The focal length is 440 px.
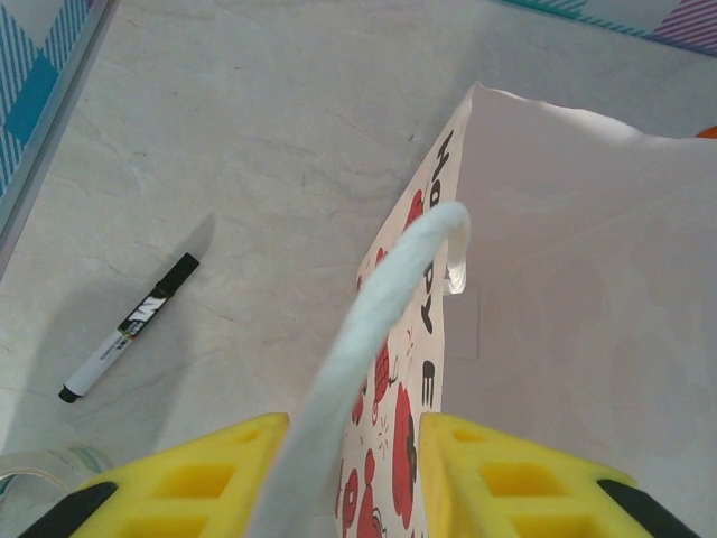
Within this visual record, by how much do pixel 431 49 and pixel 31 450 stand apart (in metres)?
0.507

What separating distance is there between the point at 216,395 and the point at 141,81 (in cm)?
30.2

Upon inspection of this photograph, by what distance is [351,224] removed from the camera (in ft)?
1.315

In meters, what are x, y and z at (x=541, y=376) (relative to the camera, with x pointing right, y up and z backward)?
(0.130, -0.072, -0.300)

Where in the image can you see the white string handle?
(385, 290)

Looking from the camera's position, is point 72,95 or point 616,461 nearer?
point 616,461

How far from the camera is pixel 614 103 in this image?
46.0 cm

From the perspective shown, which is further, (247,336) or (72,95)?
(72,95)

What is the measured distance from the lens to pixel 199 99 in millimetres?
417

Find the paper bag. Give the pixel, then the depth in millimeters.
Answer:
(561, 279), 279 millimeters

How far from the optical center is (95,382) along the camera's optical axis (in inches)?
13.72

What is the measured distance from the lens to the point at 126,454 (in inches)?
13.36

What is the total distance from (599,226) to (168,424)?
334 mm

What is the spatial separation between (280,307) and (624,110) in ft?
1.345

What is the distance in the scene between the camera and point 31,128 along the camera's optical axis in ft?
1.440

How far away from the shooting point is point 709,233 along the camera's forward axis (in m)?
0.181

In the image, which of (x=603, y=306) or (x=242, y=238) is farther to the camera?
(x=242, y=238)

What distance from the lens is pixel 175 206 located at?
389 mm

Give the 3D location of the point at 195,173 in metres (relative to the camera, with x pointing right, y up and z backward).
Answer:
(-0.142, 0.089, -0.399)
